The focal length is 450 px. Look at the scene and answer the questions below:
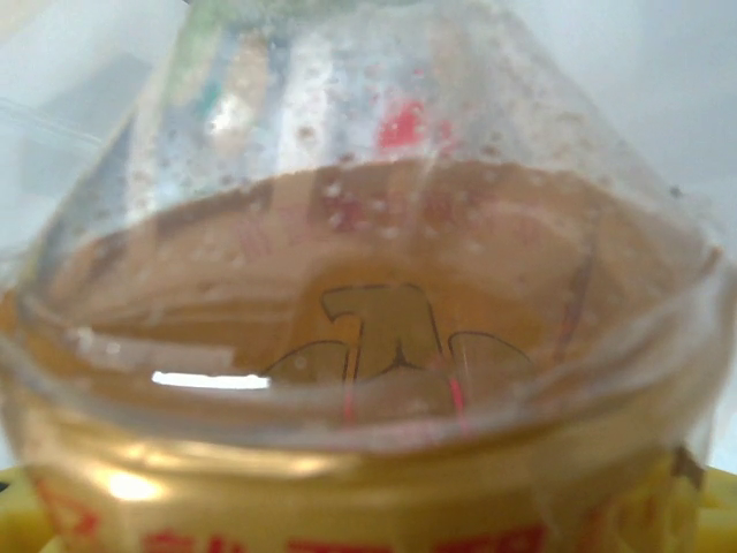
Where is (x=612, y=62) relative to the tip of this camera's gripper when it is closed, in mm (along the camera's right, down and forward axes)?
(119, -138, 125)

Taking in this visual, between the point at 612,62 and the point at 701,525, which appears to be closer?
the point at 701,525

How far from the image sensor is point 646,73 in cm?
21.1

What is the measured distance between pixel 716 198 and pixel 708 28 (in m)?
0.08

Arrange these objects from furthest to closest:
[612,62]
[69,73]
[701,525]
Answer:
[69,73] → [612,62] → [701,525]

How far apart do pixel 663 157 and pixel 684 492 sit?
0.19m

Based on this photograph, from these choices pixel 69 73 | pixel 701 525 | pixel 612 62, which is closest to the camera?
pixel 701 525

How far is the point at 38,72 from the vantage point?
0.51 m

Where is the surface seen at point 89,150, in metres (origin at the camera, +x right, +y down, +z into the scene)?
(-0.273, -0.124, 0.441)

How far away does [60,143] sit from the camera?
1.544ft

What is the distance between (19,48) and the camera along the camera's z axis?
542mm

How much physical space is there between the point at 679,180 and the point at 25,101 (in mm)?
643

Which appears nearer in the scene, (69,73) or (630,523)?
(630,523)

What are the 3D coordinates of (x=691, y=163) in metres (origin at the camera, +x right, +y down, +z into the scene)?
(0.144, -0.050, 0.199)

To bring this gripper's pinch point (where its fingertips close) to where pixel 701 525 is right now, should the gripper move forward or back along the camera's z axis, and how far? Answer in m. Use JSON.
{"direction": "back", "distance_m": 0.039}

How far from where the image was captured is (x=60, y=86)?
0.48 metres

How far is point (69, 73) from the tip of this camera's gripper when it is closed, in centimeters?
55.6

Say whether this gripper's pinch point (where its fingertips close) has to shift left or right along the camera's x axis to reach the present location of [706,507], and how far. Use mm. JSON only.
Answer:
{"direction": "right", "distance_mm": 43}

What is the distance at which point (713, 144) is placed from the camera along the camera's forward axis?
19.5 centimetres

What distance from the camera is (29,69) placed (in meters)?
0.52

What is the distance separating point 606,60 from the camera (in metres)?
0.22

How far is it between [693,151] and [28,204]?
593mm

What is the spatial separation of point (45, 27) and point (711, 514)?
0.69 m

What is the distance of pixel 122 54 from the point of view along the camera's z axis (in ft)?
1.41

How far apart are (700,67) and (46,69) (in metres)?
0.61

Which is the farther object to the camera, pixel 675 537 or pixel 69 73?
pixel 69 73

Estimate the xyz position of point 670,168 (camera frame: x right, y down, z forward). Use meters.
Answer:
(0.137, -0.049, 0.202)
